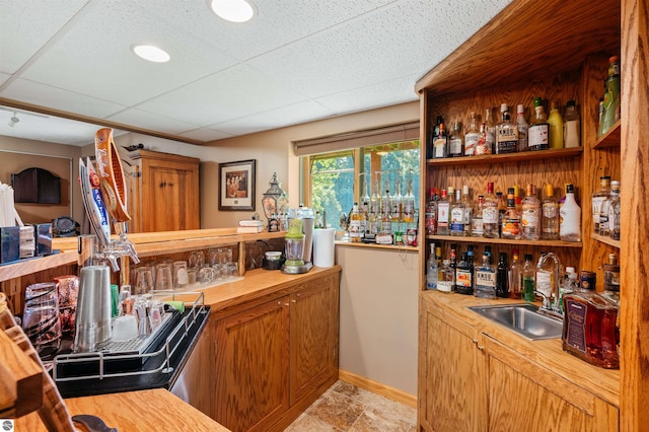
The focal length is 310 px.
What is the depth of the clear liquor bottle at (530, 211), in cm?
170.7
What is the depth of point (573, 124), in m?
1.64
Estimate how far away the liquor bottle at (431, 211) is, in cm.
201.6
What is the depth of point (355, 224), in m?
2.58
